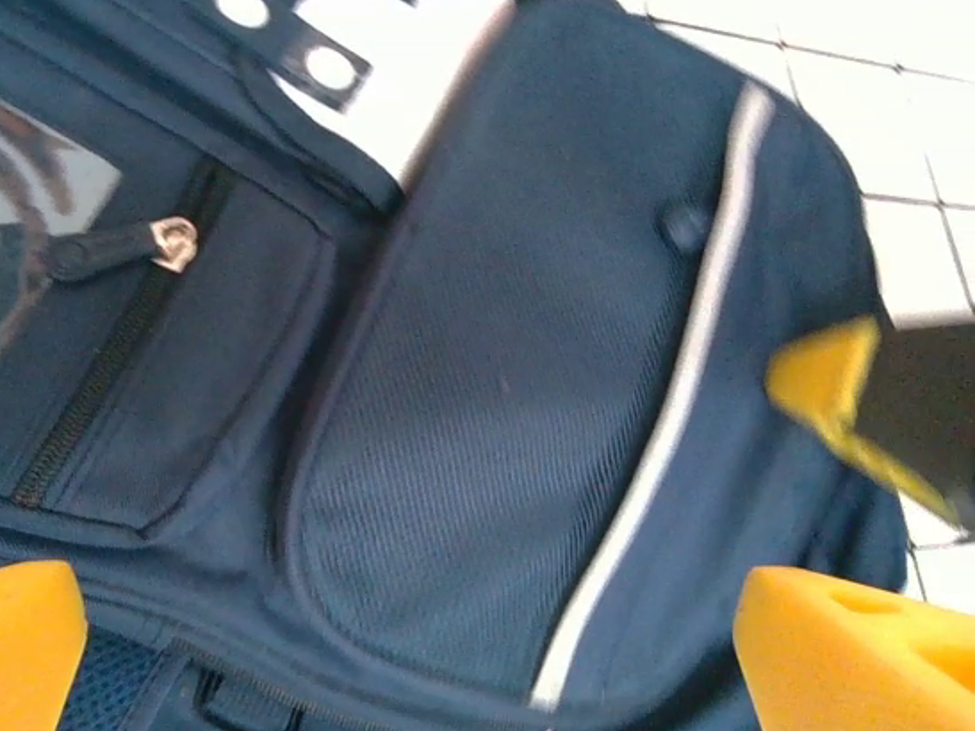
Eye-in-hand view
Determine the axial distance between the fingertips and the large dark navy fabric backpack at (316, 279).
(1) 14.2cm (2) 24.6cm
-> 1
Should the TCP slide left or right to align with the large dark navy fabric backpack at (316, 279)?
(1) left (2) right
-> 1
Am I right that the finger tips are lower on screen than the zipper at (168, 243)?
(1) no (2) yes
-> 2
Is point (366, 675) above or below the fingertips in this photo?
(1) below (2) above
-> 1
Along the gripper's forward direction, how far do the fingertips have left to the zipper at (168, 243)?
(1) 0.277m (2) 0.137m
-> 2
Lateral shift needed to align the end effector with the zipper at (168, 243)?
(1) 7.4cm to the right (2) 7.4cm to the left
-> 2
